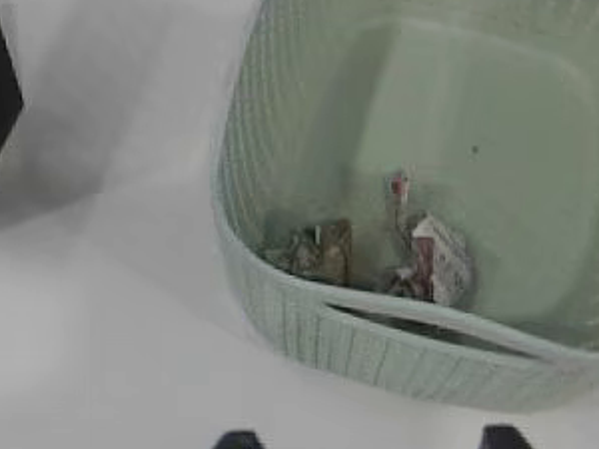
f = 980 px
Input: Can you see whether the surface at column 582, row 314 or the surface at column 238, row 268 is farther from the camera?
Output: the surface at column 582, row 314
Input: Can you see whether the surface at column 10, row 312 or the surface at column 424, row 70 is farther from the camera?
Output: the surface at column 424, row 70
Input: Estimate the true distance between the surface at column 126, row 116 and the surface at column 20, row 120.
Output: ~0.04 m
